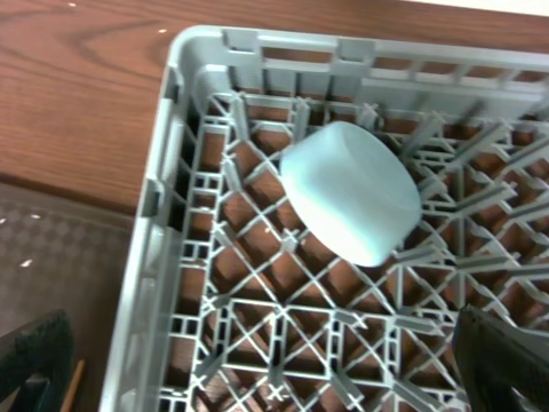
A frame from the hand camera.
Operator: how far is the surface at x=472, y=189 from the surface at x=167, y=381 in real life
Give it in metres. Roughly is fine.
Robot: I get 0.33 m.
Operator: For this photo, is the surface at x=167, y=381 or the surface at x=159, y=26 closer to the camera?
Robot: The surface at x=167, y=381, it seems.
Operator: How far does the camera sit from the surface at x=38, y=251? Give it in metres. Roughly is fine.
Robot: 0.35 m.
Operator: How far does the surface at x=201, y=256 sit from the surface at x=304, y=21? Give it in metres. Roughly is fine.
Robot: It comes to 0.29 m.
Operator: Please tell me the depth of the surface at x=211, y=251 as seen from the camera. Give it in metres. Roughly is fine.
Robot: Close to 0.34 m.
